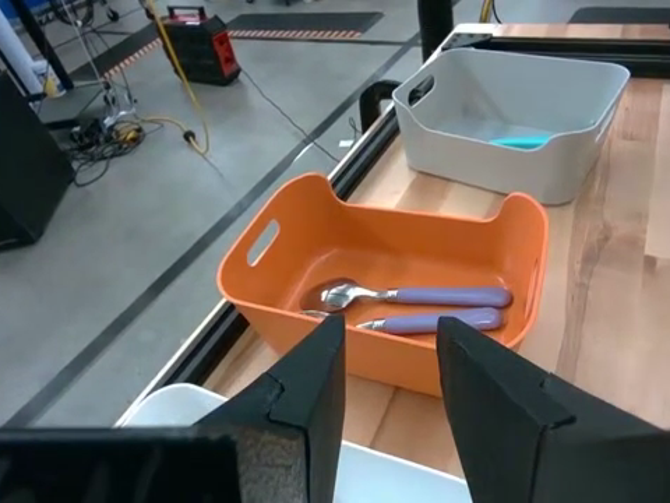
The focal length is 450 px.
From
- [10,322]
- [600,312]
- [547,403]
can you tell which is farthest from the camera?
[10,322]

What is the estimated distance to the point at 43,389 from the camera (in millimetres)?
1447

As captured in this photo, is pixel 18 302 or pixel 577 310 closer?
pixel 577 310

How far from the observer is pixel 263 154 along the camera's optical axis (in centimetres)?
227.3

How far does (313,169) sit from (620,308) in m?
1.84

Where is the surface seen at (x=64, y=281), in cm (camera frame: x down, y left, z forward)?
(11.9, 106.4, 181.4)

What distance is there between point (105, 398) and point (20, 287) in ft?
2.61

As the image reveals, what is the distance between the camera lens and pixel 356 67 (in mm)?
2843

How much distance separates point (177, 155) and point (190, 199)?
44.8 cm

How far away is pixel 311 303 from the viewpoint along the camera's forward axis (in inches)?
14.52

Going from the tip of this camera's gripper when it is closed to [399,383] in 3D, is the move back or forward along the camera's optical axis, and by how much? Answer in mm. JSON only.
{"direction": "forward", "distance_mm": 185}

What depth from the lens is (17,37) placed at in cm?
295.8

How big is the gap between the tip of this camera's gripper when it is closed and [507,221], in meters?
0.24

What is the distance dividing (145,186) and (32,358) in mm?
971

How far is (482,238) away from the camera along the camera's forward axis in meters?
0.34

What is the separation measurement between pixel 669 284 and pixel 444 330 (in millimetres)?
322

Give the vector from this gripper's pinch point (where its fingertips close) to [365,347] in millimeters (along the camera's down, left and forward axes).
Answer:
(36, -4, 155)

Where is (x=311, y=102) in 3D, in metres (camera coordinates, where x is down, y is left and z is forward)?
(-0.851, 0.129, 2.605)

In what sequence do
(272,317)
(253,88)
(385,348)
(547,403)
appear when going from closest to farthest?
1. (547,403)
2. (385,348)
3. (272,317)
4. (253,88)

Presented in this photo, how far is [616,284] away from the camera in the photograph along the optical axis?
0.34 m

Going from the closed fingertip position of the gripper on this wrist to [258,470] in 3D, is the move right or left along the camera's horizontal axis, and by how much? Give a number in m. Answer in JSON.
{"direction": "left", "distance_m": 0.020}

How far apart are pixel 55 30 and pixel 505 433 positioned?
4066 millimetres

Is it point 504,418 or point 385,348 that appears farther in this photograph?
point 385,348

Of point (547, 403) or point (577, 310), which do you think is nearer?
point (547, 403)

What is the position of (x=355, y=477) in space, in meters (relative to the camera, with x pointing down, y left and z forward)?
(0.109, -0.010, 0.217)

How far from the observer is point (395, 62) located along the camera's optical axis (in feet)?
9.24

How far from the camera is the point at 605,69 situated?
15.77 inches
